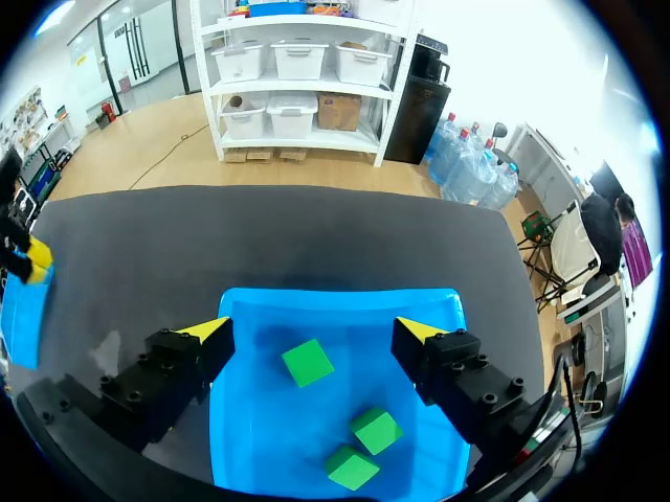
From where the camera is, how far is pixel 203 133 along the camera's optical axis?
1.608 metres

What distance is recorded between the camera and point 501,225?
0.293m

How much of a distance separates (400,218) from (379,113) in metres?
1.579

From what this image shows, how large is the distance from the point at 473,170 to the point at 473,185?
99 mm

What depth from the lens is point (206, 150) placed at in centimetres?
147.9

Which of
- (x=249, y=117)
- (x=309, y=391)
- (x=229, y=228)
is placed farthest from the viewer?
(x=249, y=117)

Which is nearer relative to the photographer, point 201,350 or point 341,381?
point 201,350

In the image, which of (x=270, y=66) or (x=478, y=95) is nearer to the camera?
(x=270, y=66)

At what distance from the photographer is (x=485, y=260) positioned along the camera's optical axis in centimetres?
25.0

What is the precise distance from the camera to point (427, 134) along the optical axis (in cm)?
128.1

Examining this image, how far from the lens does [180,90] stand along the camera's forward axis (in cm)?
210.4

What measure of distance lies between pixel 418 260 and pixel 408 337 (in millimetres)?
171

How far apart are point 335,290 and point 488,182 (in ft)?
4.252

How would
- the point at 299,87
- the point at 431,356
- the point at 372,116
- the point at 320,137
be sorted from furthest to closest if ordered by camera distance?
the point at 372,116 → the point at 320,137 → the point at 299,87 → the point at 431,356

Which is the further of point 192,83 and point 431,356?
point 192,83

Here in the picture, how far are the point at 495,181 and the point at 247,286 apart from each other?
1416 millimetres

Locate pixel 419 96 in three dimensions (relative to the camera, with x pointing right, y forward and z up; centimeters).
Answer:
(60.0, 104.4, 91.2)

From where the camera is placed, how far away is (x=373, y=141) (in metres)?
1.373

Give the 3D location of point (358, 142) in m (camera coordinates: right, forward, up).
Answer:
(0.243, 1.351, 0.677)

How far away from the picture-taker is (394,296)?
0.139m

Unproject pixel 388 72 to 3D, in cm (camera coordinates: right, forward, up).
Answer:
(42.0, 103.1, 107.9)

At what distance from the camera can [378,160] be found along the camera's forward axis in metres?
1.429

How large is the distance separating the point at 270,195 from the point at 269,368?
0.669 feet
